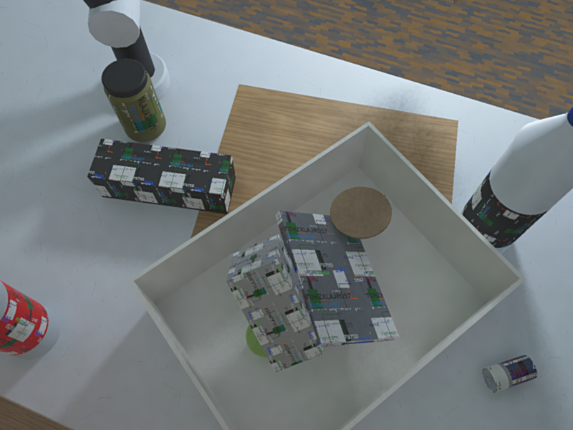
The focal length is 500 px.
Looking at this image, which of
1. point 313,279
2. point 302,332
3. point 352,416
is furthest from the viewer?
point 352,416

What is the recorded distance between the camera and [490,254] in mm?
654

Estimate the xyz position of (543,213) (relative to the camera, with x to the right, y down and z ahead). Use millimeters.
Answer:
(326, -2, 635)

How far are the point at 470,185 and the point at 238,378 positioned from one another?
476mm

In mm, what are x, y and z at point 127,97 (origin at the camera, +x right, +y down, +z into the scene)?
(-239, -176, 754)

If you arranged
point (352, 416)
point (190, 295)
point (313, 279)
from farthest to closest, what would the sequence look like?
point (190, 295) → point (352, 416) → point (313, 279)

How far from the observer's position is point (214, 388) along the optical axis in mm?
687

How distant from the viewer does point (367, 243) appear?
2.547 feet

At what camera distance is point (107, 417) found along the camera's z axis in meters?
0.676

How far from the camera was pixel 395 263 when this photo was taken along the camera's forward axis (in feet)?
2.501

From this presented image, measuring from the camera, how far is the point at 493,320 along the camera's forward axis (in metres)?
0.729

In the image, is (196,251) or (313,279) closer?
(313,279)

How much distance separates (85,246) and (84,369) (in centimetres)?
18.7

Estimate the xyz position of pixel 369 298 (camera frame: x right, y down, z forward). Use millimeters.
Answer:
(108, 109, 654)

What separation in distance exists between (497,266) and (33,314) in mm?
606

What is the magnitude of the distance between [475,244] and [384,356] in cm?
19.9

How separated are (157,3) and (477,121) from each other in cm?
150.0

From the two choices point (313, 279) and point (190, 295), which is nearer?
point (313, 279)

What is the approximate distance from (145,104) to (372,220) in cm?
39.1

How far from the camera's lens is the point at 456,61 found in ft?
5.940

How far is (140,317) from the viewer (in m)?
0.733

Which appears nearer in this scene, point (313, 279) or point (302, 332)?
point (302, 332)

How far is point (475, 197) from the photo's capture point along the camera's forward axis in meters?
0.699
